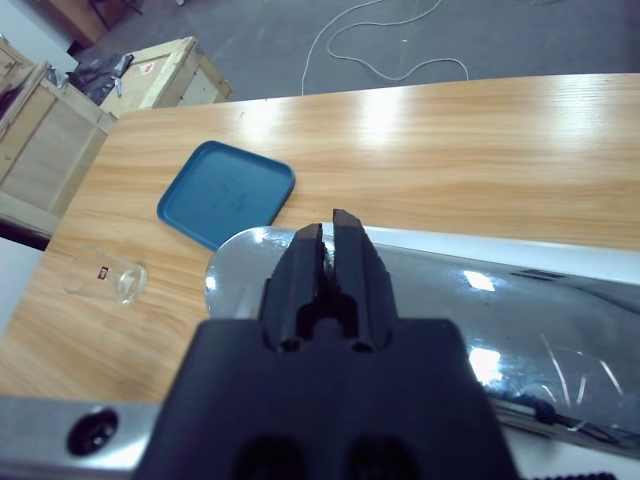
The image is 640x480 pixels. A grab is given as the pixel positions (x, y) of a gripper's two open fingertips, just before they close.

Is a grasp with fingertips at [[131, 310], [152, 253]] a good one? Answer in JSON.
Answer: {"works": false, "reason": "misses"}

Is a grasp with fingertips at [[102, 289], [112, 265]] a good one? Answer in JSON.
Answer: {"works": false, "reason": "too_narrow"}

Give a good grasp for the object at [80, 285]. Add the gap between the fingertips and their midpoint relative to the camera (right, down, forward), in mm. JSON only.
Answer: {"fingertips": [[96, 305], [119, 251]], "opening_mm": 88, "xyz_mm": [-342, 38, 460]}

